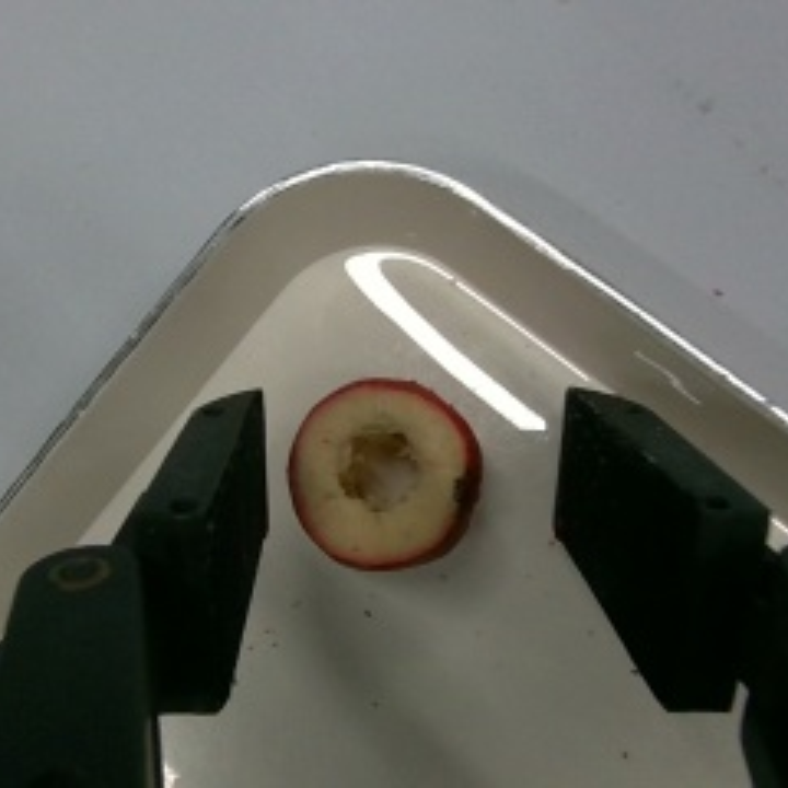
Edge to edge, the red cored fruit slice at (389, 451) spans 2.8 cm.
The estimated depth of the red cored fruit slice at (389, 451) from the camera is 10.7 cm.
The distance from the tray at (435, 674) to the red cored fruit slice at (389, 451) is 4.0 cm.
